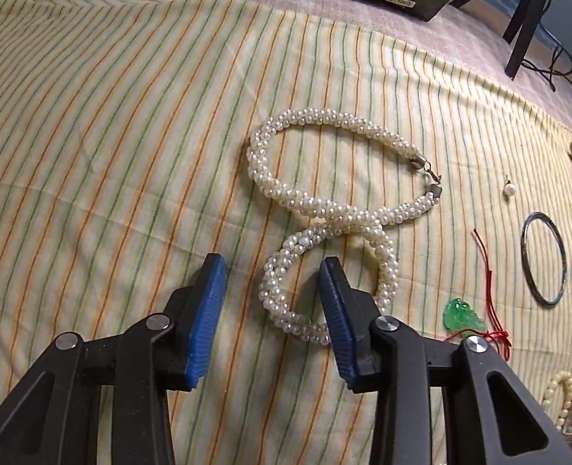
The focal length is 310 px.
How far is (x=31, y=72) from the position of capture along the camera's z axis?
11.6 centimetres

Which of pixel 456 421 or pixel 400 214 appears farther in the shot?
pixel 400 214

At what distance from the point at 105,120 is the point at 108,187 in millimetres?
36

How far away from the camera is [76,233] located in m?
0.107

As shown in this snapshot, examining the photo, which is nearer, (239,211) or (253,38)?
(239,211)

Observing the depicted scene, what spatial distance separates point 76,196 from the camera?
11.0 centimetres

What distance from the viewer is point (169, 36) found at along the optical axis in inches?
5.73

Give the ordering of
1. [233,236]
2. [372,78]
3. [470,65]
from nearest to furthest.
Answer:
1. [233,236]
2. [372,78]
3. [470,65]

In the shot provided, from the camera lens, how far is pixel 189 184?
0.413 ft

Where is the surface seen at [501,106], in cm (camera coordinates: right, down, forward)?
(19.2, -10.0, 20.6)

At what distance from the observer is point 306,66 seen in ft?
0.533

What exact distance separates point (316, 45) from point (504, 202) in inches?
6.45

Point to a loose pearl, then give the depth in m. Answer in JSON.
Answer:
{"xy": [508, 189], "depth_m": 0.171}

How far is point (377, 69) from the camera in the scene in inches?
6.96

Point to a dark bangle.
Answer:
[544, 261]

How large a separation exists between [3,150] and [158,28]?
0.116 m

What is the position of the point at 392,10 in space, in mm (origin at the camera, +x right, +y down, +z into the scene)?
(104, -200, 221)

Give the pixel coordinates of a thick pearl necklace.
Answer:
(319, 215)

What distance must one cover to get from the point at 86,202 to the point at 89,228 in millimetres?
12

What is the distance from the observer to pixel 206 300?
90 mm
